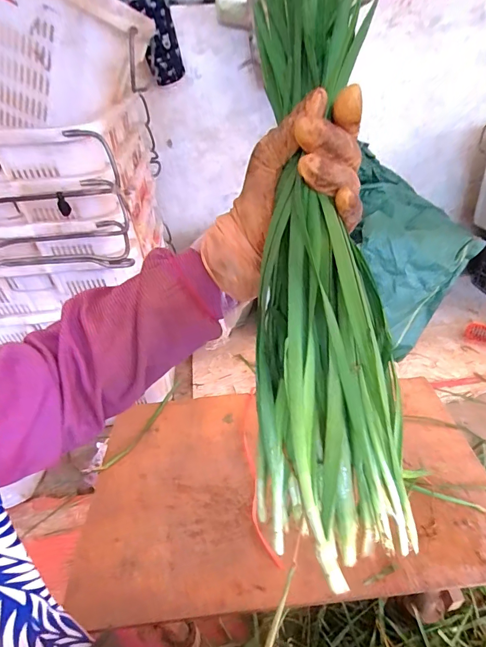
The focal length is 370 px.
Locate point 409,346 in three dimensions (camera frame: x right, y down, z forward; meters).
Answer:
(0.581, 0.107, 1.227)

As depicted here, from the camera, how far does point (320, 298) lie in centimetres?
23.3

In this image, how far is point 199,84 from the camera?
1338mm

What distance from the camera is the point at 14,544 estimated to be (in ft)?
0.716

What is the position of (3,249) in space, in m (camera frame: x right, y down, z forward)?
(-0.443, -0.113, 0.780)

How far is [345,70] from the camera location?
286 mm

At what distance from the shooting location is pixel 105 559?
453 millimetres

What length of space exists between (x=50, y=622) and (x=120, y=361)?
20.1cm

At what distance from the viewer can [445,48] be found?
1.360 metres

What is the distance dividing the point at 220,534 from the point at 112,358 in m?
0.325

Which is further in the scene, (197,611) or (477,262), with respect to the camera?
(477,262)

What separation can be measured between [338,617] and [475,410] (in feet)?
2.401

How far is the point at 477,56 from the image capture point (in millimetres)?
1384

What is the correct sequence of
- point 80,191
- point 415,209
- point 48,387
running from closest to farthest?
point 48,387 → point 80,191 → point 415,209

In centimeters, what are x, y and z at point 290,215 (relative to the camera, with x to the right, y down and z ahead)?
(3.4, -6.2, 26.0)

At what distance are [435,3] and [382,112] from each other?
0.969ft

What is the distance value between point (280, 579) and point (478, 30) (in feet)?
5.564

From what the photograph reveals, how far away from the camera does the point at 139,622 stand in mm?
384

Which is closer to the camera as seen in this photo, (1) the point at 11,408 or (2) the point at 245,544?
(1) the point at 11,408

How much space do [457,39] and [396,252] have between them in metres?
0.719

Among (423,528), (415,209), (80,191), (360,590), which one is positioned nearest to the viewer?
(360,590)

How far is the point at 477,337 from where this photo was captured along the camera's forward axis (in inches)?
49.21

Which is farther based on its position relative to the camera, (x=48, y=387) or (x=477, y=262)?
(x=477, y=262)
